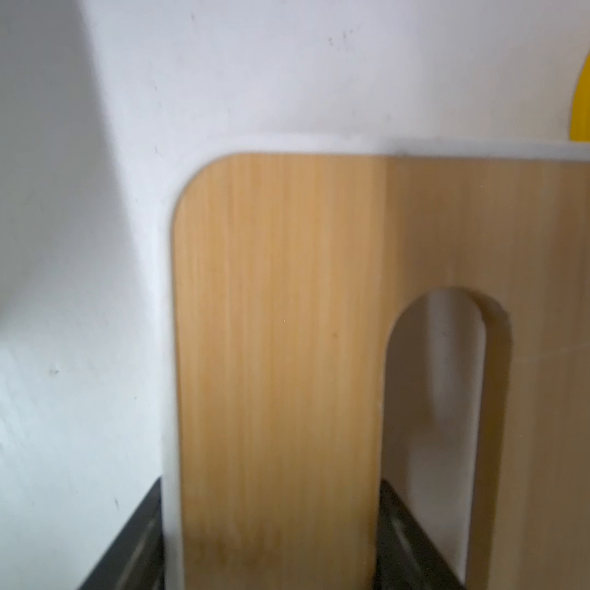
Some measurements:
What's the move from fingertips to the bamboo lid at (279, 331), per gripper axis, in cm? No need to be exact.
Answer:
0 centimeters right, 5 centimeters up and 0 centimeters back to get there.
